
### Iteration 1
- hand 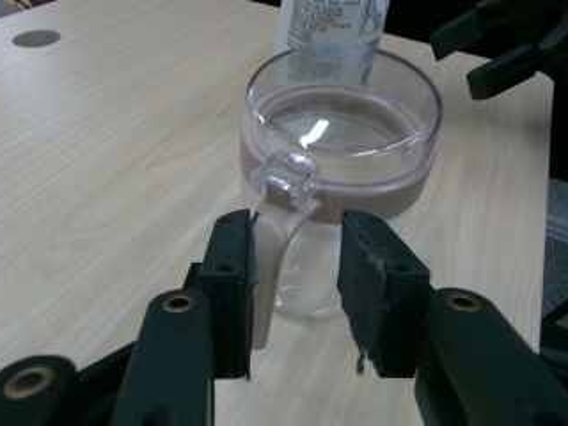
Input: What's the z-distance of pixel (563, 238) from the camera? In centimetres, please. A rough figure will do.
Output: ~108 centimetres

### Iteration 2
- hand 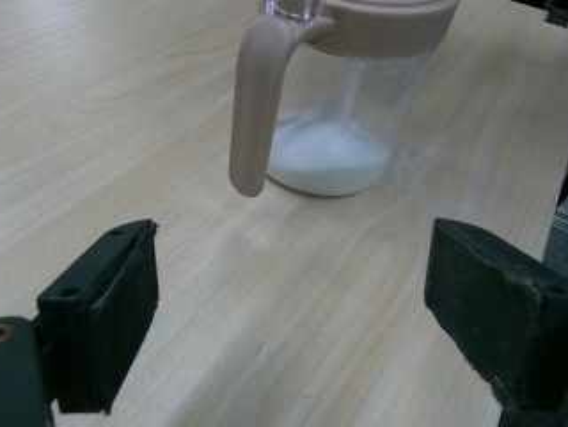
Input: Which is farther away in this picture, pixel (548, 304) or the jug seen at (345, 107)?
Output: the jug seen at (345, 107)
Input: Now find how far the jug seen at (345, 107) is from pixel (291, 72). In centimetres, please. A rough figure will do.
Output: ~3 centimetres
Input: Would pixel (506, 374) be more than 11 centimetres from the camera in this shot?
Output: no
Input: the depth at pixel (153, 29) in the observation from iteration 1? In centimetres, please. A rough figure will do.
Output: ~45 centimetres

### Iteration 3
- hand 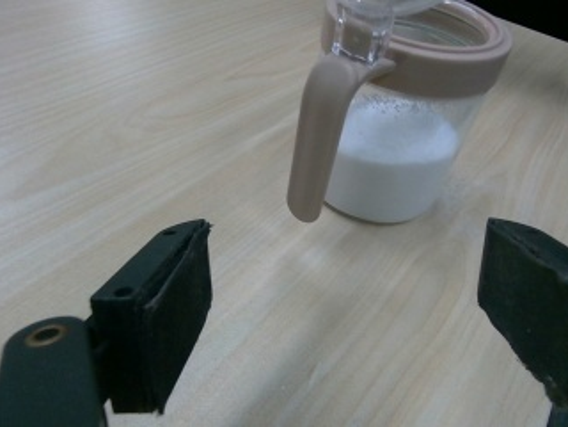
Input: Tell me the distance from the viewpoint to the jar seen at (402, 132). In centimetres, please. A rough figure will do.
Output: ~16 centimetres
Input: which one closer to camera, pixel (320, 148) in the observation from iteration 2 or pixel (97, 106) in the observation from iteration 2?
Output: pixel (320, 148) in the observation from iteration 2
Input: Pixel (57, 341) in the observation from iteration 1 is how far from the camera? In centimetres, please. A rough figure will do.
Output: ~18 centimetres
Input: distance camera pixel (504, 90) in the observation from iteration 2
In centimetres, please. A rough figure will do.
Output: ~30 centimetres
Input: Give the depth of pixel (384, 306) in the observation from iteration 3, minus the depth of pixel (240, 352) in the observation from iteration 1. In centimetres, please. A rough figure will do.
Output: 9 centimetres
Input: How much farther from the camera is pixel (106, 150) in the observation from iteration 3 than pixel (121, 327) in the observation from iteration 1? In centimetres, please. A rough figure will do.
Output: 4 centimetres
